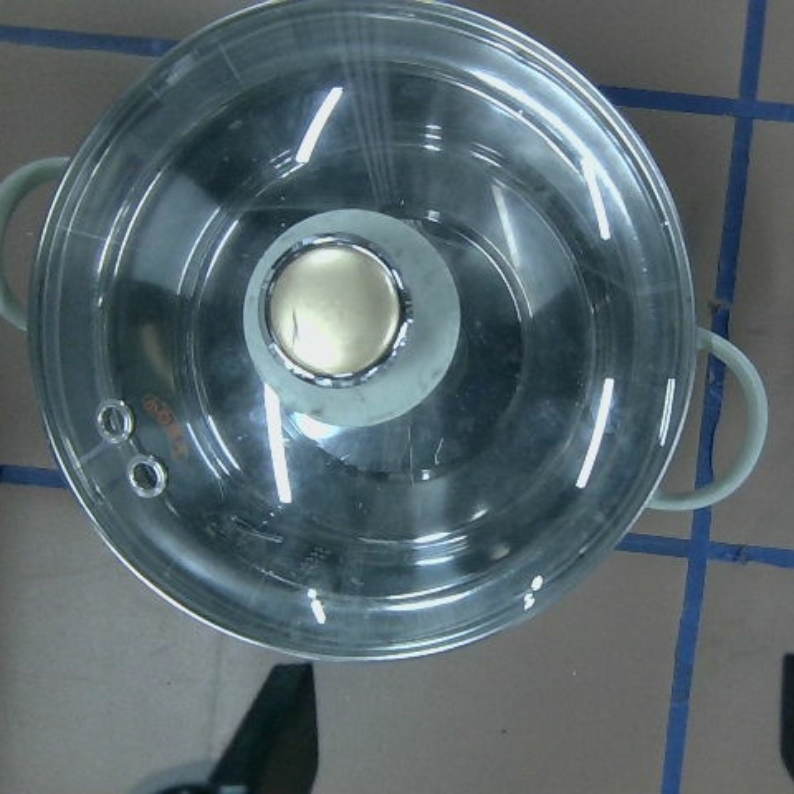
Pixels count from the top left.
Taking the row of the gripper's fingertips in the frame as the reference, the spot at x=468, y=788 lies below it.
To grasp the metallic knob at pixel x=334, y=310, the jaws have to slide left.
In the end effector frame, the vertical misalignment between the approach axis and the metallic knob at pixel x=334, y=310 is 75 mm up.
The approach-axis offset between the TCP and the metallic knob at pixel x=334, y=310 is 67 mm.
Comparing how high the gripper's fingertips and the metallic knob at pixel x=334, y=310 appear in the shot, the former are lower.
